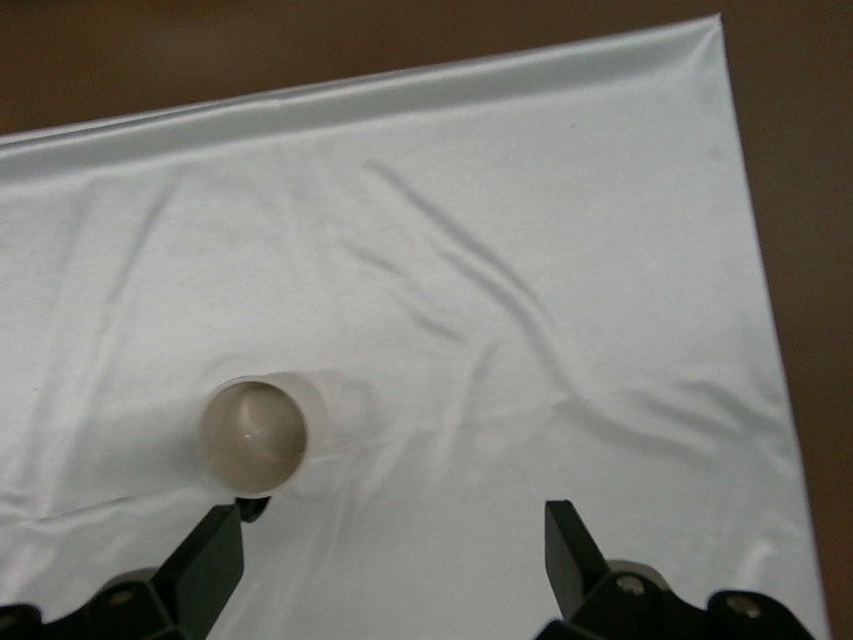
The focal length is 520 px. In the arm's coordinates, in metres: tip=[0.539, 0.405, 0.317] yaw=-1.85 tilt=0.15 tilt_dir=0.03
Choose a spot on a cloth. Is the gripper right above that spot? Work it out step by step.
Cloth: at (501, 250)
Spot straight below the gripper: (431, 394)
Offset right in the picture ≈ 0.068 m
Offset up in the picture ≈ 0.133 m
Picture right, in the arm's axes = (cos(yaw), sin(yaw)) = (cos(-1.85), sin(-1.85)) = (-0.276, -0.961)
Picture up, in the arm's axes = (-sin(yaw), cos(yaw)) = (0.961, -0.276)
Move = offset right × picture right + offset up × picture up = 0.068 × (-0.276, -0.961) + 0.133 × (0.961, -0.276) = (0.109, -0.102) m
Target = tip + move = (0.539, 0.405) + (0.109, -0.102) = (0.648, 0.303) m
Length of the move = √(0.109² + (-0.102)²) = 0.149 m
Lined up (within 0.02 m)? 0.149 ≥ 0.02, so no
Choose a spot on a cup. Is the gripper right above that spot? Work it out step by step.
Cup: at (264, 423)
Spot straight below the gripper: (431, 394)
Offset right in the picture ≈ -0.152 m
Offset up in the picture ≈ -0.023 m
Picture right, in the arm's axes = (cos(yaw), sin(yaw)) = (cos(-1.85), sin(-1.85)) = (-0.276, -0.961)
Picture up, in the arm's axes = (-sin(yaw), cos(yaw)) = (0.961, -0.276)
Move = offset right × picture right + offset up × picture up = -0.152 × (-0.276, -0.961) + (-0.023) × (0.961, -0.276) = (0.020, 0.152) m
Target = tip + move = (0.539, 0.405) + (0.020, 0.152) = (0.559, 0.557) m
Length of the move = √(0.020² + 0.152²) = 0.153 m
Lined up (within 0.02 m)? 0.153 ≥ 0.02, so no
